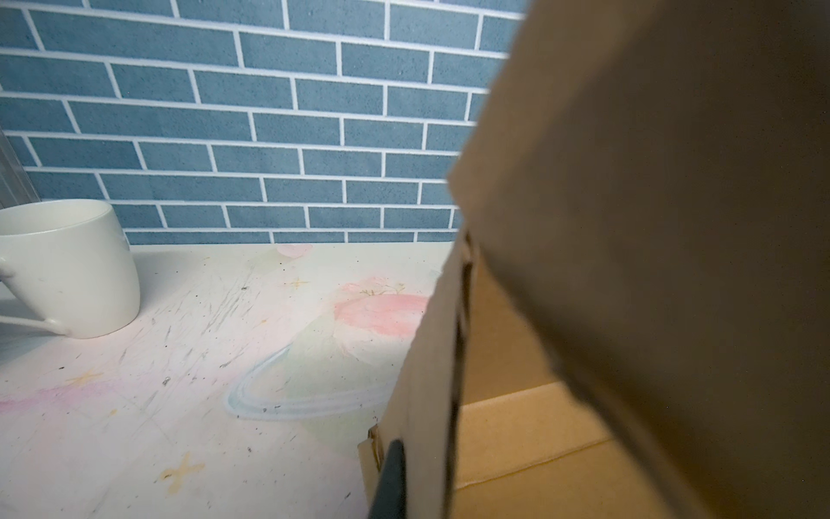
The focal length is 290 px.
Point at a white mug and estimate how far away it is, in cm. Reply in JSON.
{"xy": [67, 265], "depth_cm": 23.5}
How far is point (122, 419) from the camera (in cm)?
21.4
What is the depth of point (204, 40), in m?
0.363
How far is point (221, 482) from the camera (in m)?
0.184
